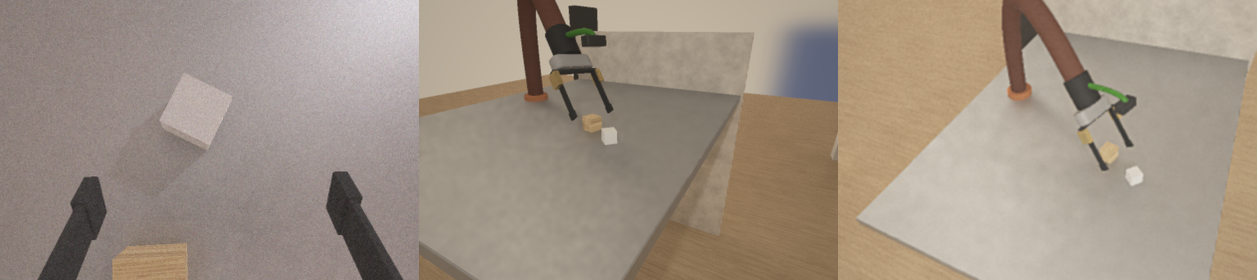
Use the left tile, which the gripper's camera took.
To line the hand up with the block at (195, 111), how far left or right, and how far up or down (centimetres)?
1.1 centimetres to the left / 1.8 centimetres up
Would the block at (195, 111) remain out ahead of the end effector after it moves 3 centimetres forward?
a) Yes
b) No
a
